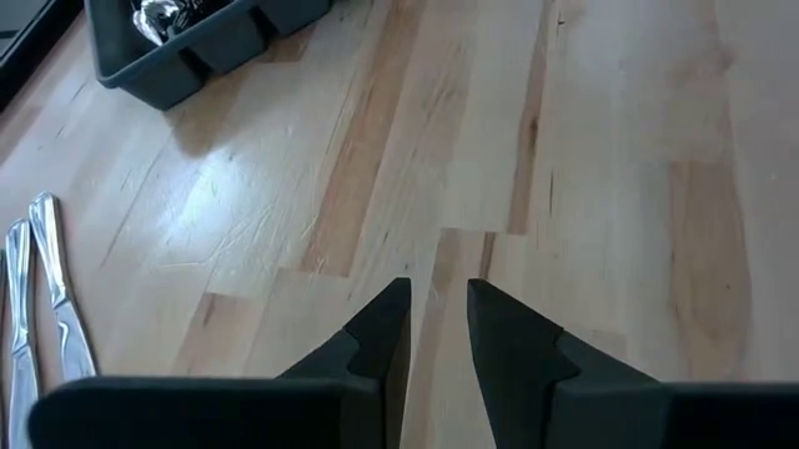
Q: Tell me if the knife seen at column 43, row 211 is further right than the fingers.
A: no
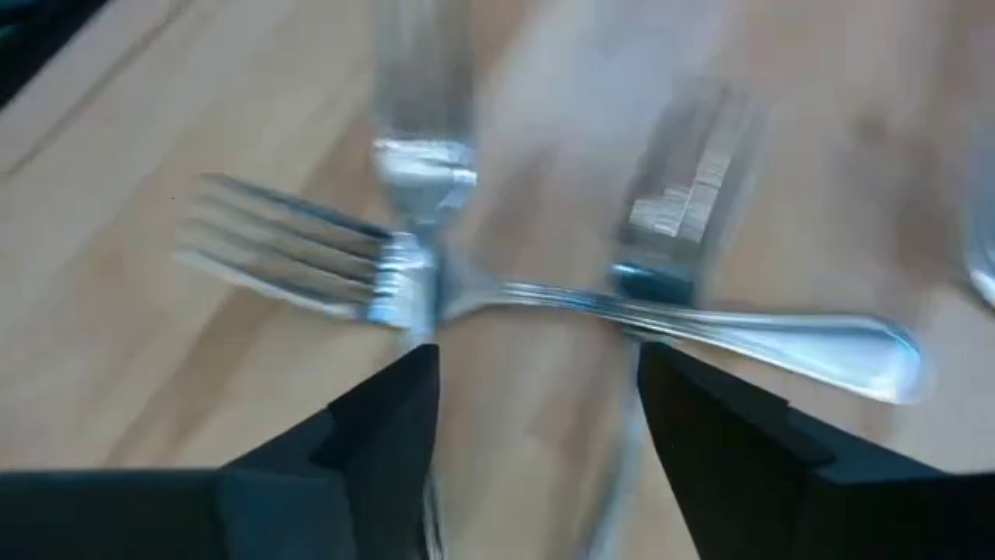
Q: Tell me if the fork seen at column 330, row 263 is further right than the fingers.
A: no
